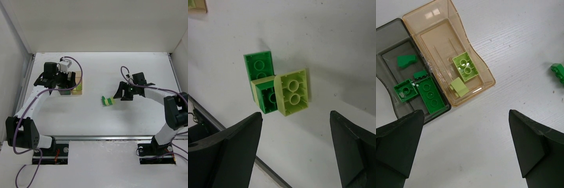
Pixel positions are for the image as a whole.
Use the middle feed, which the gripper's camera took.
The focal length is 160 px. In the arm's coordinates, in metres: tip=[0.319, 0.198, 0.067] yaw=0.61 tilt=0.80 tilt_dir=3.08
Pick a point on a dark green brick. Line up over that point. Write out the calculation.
Dark green brick: pixel (258, 67)
Where the gripper would land: (320, 99)
Gap right in the image ≈ -0.081 m
Gap up in the image ≈ 0.030 m
Image right, in the arm's axes = (cos(yaw), sin(yaw)) = (cos(0.61), sin(0.61)) = (0.820, 0.573)
Image up, in the arm's axes = (-sin(yaw), cos(yaw)) = (-0.573, 0.820)
Move = gap right · image right + gap up · image up = -0.081 · (0.820, 0.573) + 0.030 · (-0.573, 0.820) = (-0.084, -0.022) m
Goal = tip + move = (0.319, 0.198) + (-0.084, -0.022) = (0.235, 0.176) m
Distance to move = √((-0.084)² + (-0.022)²) = 0.087 m
Already lined up (within 0.02 m)? 0.087 ≥ 0.02, so no
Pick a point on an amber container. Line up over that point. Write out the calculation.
Amber container: pixel (199, 5)
Where the gripper would land: (320, 99)
Gap right in the image ≈ -0.229 m
Gap up in the image ≈ 0.111 m
Image right, in the arm's axes = (cos(yaw), sin(yaw)) = (cos(0.61), sin(0.61)) = (0.820, 0.573)
Image up, in the arm's axes = (-sin(yaw), cos(yaw)) = (-0.573, 0.820)
Move = gap right · image right + gap up · image up = -0.229 · (0.820, 0.573) + 0.111 · (-0.573, 0.820) = (-0.251, -0.040) m
Goal = tip + move = (0.319, 0.198) + (-0.251, -0.040) = (0.068, 0.158) m
Distance to move = √((-0.251)² + (-0.040)²) = 0.254 m
Already lined up (within 0.02 m)? 0.254 ≥ 0.02, so no
